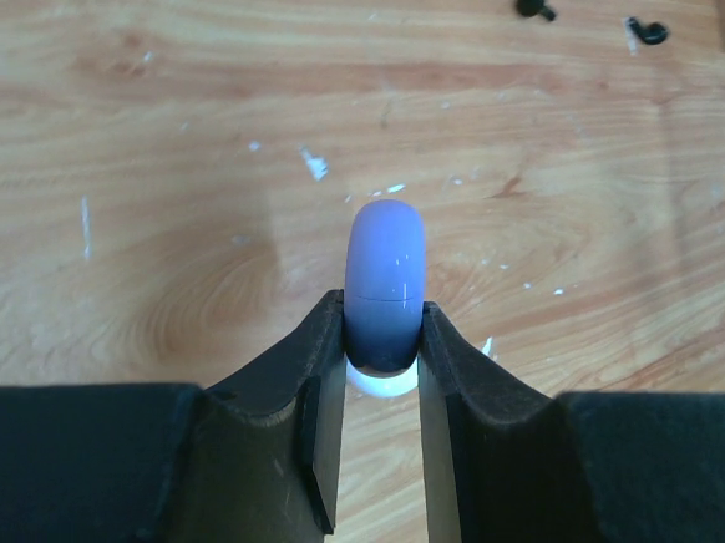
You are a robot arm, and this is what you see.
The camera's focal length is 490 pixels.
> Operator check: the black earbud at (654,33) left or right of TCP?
right
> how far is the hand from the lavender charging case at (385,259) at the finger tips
approx. 3.4 cm
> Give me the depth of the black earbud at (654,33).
approx. 33.4 cm
